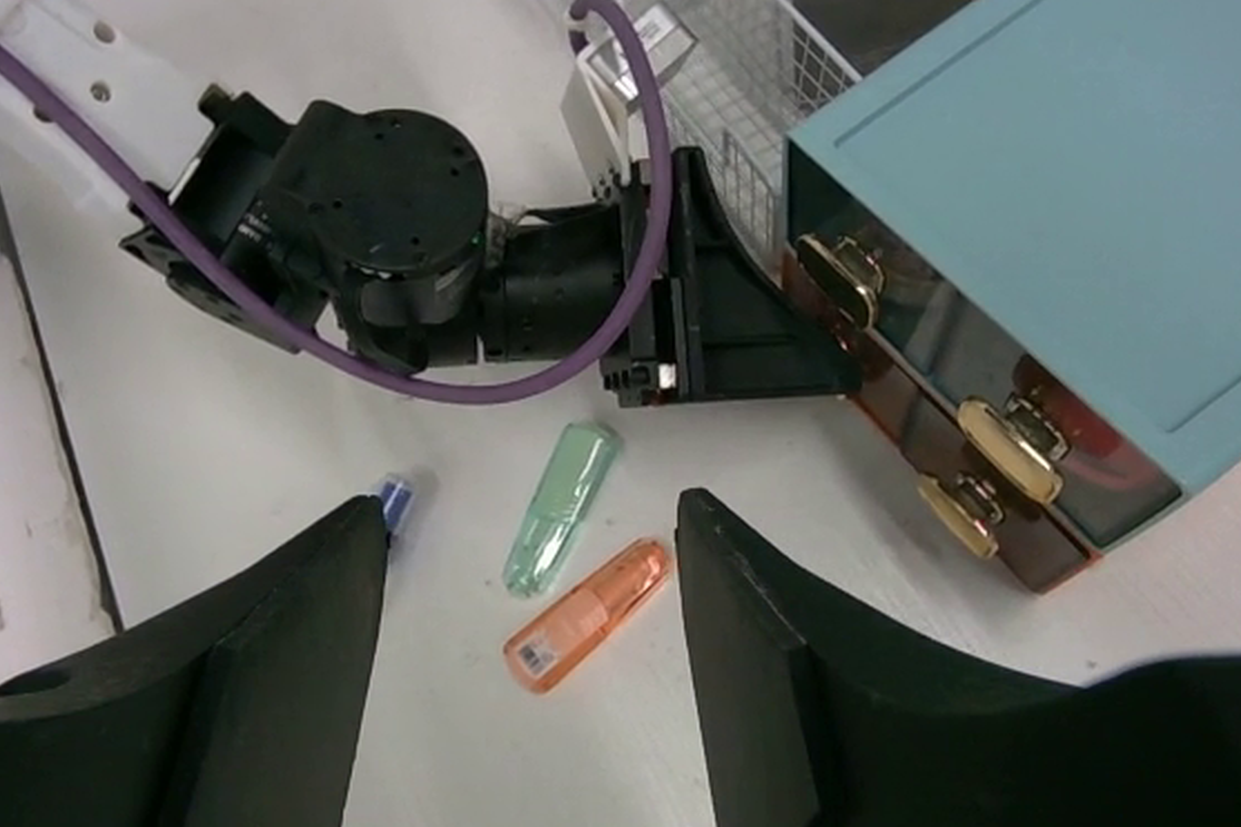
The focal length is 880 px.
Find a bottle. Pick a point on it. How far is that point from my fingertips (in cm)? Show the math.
Where the fingertips would meet: at (530, 515), depth ≈ 14.9 cm
Bottle: at (569, 629), depth ≈ 38.1 cm
Ahead = object depth - fingertip depth = 38.1 - 14.9 = 23.2 cm
Right of the fingertips ≈ 0.9 cm
Down from the fingertips ≈ 7.9 cm
Distance = sqrt(ahead^2 + right^2 + down^2) = sqrt(23.2^2 + 0.9^2 + 7.9^2) = 24.5 cm
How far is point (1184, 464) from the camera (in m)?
0.23
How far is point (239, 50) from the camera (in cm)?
59.5
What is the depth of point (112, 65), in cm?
29.9
